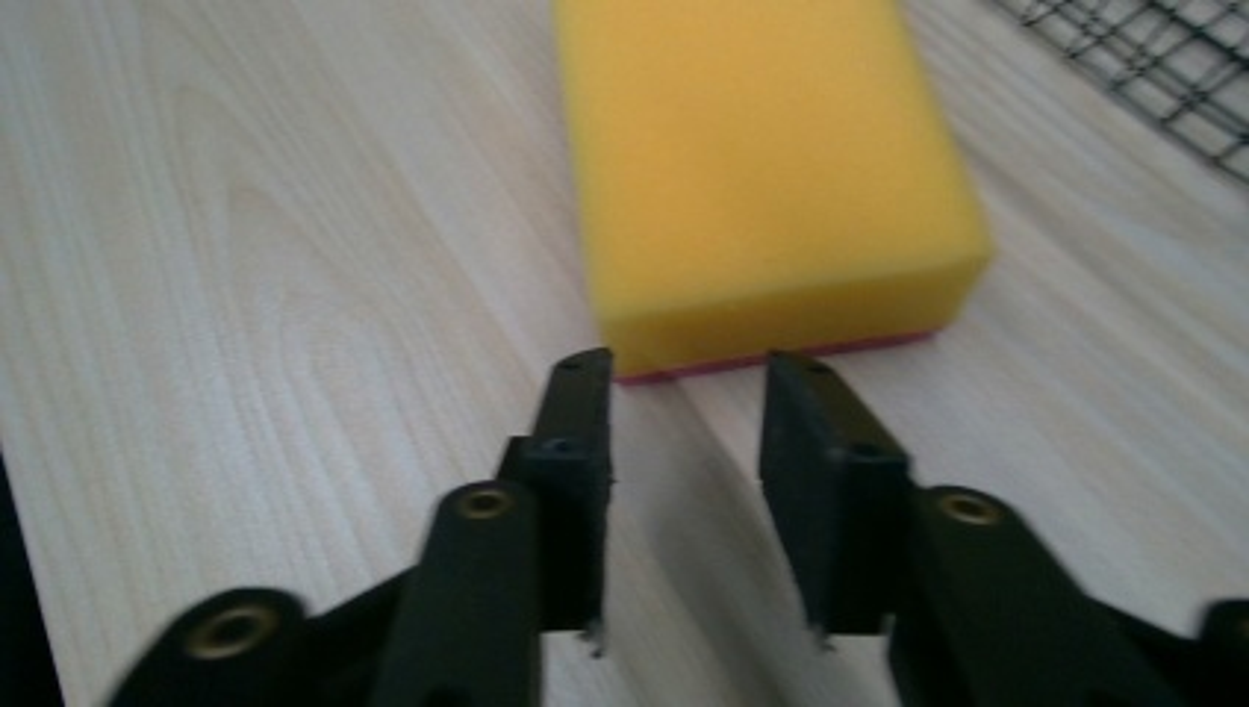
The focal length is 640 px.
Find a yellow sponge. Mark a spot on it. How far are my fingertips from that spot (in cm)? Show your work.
Where the fingertips would meet: pixel (674, 390), depth ≈ 11.2 cm
Yellow sponge: pixel (782, 228), depth ≈ 11.1 cm
Ahead = object depth - fingertip depth = 11.1 - 11.2 = -0.1 cm
Right of the fingertips ≈ 1.9 cm
Down from the fingertips ≈ -2.8 cm
Distance = √(ahead² + right² + down²) = √((-0.1)² + 1.9² + (-2.8)²) = 3.4 cm
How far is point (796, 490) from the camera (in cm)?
8.3
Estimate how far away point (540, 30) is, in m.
0.172
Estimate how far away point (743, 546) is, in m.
0.121
